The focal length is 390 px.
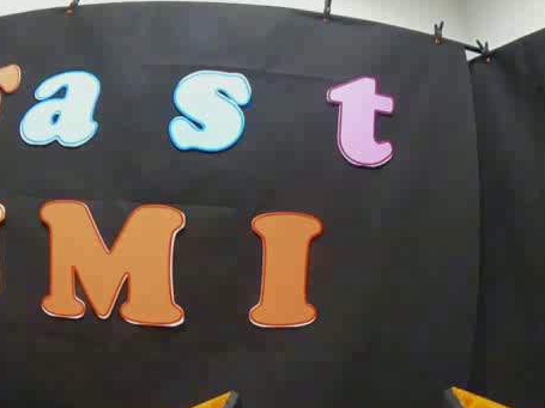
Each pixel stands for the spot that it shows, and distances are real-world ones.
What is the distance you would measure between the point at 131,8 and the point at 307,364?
1213 millimetres

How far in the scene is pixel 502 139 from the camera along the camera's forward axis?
0.987m

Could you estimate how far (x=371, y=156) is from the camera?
98.5 cm

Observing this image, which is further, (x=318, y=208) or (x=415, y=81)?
(x=415, y=81)

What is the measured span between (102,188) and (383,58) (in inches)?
33.88

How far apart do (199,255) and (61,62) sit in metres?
0.730

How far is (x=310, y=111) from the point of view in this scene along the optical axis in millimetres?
979

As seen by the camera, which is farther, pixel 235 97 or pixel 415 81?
pixel 415 81

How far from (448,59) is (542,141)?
17.59 inches

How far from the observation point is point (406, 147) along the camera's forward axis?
100.5cm

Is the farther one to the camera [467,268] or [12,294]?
[467,268]

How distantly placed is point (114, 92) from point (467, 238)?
1.043 meters

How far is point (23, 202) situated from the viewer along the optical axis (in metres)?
0.839

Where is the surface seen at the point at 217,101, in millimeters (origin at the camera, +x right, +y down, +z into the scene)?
(-144, -294, 948)

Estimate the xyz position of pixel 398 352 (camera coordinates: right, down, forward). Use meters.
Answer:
(0.309, 0.432, 0.890)

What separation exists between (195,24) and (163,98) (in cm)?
28.1

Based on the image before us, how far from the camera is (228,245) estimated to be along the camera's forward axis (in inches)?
35.02

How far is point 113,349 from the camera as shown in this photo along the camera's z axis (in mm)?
805

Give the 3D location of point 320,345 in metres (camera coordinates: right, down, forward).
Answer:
(0.105, 0.385, 0.874)

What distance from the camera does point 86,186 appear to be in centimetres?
86.9

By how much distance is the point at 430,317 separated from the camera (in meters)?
0.919
